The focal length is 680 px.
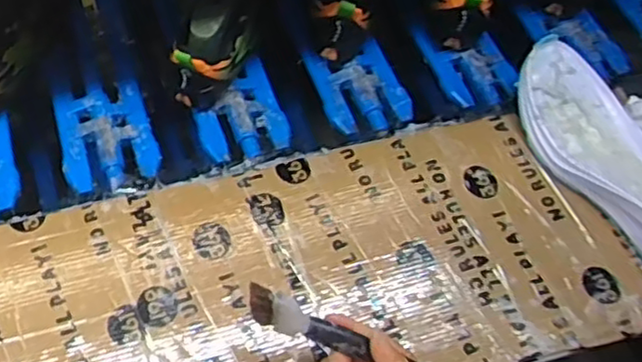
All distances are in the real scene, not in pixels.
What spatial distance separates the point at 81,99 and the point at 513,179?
44.3 cm

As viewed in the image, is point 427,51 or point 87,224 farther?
point 427,51

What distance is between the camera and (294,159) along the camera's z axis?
660 mm

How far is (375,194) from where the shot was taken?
66.6cm

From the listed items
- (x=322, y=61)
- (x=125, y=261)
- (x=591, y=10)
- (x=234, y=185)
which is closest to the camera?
(x=125, y=261)

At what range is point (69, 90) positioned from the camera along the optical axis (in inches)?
27.09

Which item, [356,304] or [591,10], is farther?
[591,10]

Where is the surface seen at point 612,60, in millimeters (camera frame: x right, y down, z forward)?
(353, -150, 904)

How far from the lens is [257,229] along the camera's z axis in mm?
615

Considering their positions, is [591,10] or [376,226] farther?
[591,10]

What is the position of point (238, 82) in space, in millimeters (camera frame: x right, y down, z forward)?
(-90, -107, 733)

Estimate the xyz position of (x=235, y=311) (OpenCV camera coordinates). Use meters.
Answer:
(-0.073, 0.109, 0.579)

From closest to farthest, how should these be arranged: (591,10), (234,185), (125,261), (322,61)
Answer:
(125,261)
(234,185)
(322,61)
(591,10)

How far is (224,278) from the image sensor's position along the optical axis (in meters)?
0.590

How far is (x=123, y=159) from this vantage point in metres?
0.654

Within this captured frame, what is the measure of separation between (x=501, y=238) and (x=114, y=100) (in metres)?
0.405

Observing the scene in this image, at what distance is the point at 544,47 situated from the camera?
740mm

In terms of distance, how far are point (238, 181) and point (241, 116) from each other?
0.310 ft

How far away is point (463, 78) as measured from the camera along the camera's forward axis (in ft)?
2.703

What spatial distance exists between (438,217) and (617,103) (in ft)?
0.771

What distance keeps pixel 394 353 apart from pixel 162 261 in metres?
0.205

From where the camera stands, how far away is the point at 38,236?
0.562 meters

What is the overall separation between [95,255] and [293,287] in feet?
0.566
